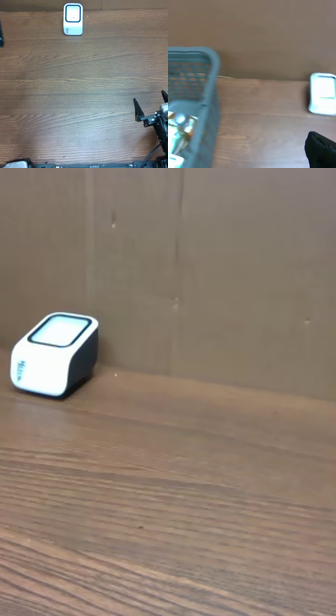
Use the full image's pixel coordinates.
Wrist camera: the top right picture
Can you measure the spot at (221, 154) to the spot at (319, 60)? (in millimetres)
Answer:
Approximately 477 millimeters
Tell me how far into the scene the spot at (207, 127) sits, measured from the camera. (in millimetres)
Answer:
Approximately 366 millimeters
Camera-to-spot at (223, 32) range? (in millimetres)
Answer:
Approximately 522 millimeters
The spot at (221, 154) or the spot at (319, 60), which one's closer?
Answer:
The spot at (221, 154)
